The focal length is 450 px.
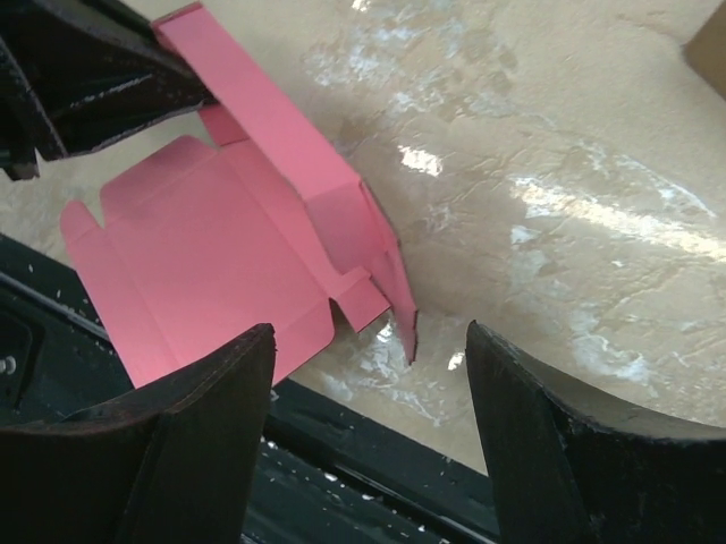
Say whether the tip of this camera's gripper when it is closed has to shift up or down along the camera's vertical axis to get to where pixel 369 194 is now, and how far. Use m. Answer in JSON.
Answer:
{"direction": "up", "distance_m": 0.047}

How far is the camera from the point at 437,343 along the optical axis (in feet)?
0.79

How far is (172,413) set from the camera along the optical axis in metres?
0.07

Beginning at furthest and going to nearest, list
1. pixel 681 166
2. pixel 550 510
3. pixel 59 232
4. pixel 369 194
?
1. pixel 59 232
2. pixel 681 166
3. pixel 369 194
4. pixel 550 510

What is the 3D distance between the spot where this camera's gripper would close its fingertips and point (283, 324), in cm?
8.0

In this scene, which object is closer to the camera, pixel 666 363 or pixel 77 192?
pixel 666 363

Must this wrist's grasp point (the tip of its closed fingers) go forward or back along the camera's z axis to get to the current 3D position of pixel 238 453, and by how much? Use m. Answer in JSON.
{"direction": "back", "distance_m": 0.040}

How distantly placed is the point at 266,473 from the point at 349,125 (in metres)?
0.21

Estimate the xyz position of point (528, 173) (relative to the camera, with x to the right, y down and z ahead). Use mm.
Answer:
(79, -53, 225)

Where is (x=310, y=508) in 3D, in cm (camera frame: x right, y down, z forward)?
(-3.6, 13.6, 26.2)

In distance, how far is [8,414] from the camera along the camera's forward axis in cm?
34.2

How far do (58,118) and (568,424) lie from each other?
0.22 m

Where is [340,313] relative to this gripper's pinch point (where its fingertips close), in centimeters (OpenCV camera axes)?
(-1.6, 0.2, 10.7)

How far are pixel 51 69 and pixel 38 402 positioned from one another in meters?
0.27

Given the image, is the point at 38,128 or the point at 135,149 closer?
the point at 38,128

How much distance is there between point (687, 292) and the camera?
20.1 centimetres

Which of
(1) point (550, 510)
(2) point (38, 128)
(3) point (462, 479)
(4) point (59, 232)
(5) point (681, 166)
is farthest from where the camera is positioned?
(4) point (59, 232)

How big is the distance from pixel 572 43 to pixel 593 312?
133mm

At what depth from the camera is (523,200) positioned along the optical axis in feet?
0.74

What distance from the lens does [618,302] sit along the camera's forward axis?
0.692 feet

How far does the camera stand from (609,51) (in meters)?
0.21

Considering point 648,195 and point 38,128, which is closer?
point 38,128

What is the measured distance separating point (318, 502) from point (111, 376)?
0.17m

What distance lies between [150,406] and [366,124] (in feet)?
0.69

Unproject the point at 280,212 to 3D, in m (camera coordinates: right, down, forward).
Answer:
(-0.049, -0.035, 0.238)

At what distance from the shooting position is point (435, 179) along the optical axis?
24.1 centimetres

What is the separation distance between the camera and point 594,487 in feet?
0.20
